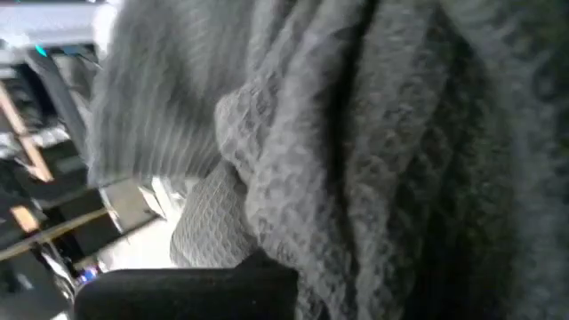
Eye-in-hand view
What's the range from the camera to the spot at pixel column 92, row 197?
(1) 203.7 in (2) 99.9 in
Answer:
(2)
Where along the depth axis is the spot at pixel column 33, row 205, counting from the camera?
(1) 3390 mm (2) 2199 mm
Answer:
(2)
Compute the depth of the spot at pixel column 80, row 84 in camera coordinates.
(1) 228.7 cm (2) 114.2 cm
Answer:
(1)
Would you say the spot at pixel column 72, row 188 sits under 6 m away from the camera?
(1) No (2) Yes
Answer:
(2)
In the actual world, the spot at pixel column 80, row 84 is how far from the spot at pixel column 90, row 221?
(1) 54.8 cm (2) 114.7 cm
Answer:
(2)
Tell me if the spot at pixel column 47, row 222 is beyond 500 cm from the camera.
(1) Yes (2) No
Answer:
(2)
